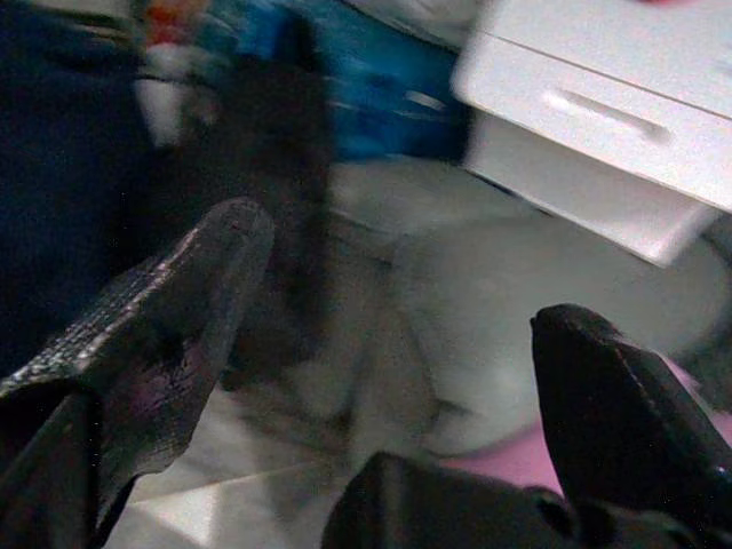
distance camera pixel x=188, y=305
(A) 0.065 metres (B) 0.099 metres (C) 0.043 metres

A

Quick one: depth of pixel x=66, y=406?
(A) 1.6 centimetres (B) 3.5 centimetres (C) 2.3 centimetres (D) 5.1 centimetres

D

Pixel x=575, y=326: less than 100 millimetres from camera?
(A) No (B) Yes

B

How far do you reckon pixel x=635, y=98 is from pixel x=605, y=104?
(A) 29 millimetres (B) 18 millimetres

A

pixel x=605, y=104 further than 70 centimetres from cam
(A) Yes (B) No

B

